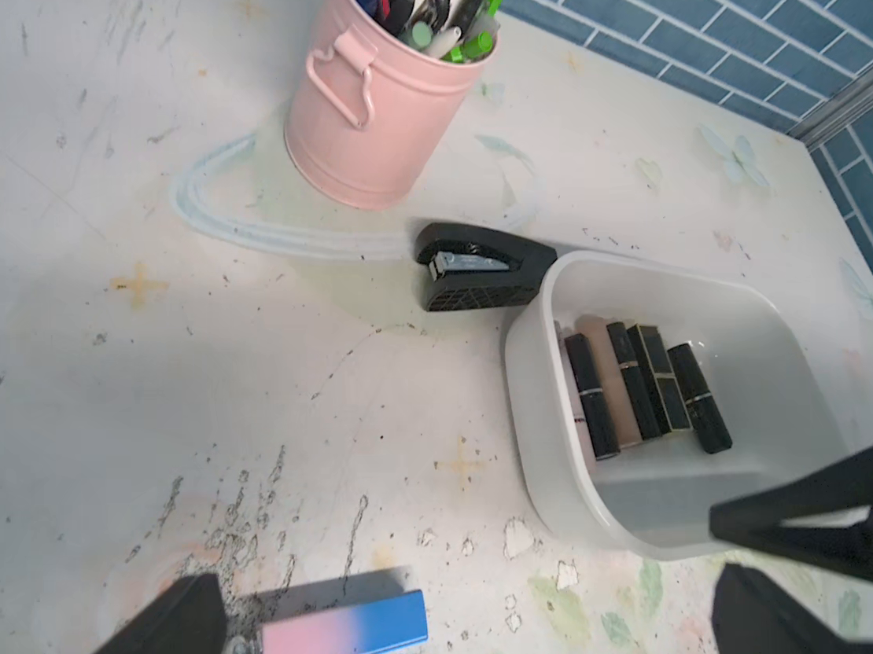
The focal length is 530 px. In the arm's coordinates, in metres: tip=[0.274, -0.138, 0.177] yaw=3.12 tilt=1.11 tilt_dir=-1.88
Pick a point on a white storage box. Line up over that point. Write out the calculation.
White storage box: pixel (534, 339)
Where the gripper would land: (266, 615)
Offset right in the picture ≈ 0.108 m
Offset up in the picture ≈ 0.120 m
Picture right, in the arm's axes = (cos(yaw), sin(yaw)) = (cos(3.12), sin(3.12)) = (-1.000, 0.022)
Picture up, in the arm's axes = (-sin(yaw), cos(yaw)) = (-0.022, -1.000)
Move = offset right × picture right + offset up × picture up = 0.108 × (-1.000, 0.022) + 0.120 × (-0.022, -1.000) = (-0.111, -0.118) m
Target = tip + move = (0.274, -0.138) + (-0.111, -0.118) = (0.163, -0.256) m
Length of the move = √((-0.111)² + (-0.118)²) = 0.162 m
Lined up before the move (within 0.02 m)? 0.162 ≥ 0.02, so no
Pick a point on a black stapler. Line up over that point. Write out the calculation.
Black stapler: pixel (472, 270)
Where the gripper would land: (266, 615)
Offset right in the picture ≈ 0.086 m
Offset up in the picture ≈ 0.173 m
Picture right, in the arm's axes = (cos(yaw), sin(yaw)) = (cos(3.12), sin(3.12)) = (-1.000, 0.022)
Picture up, in the arm's axes = (-sin(yaw), cos(yaw)) = (-0.022, -1.000)
Move = offset right × picture right + offset up × picture up = 0.086 × (-1.000, 0.022) + 0.173 × (-0.022, -1.000) = (-0.090, -0.171) m
Target = tip + move = (0.274, -0.138) + (-0.090, -0.171) = (0.184, -0.309) m
Length of the move = √((-0.090)² + (-0.171)²) = 0.193 m
Lined up before the move (within 0.02 m)? 0.193 ≥ 0.02, so no
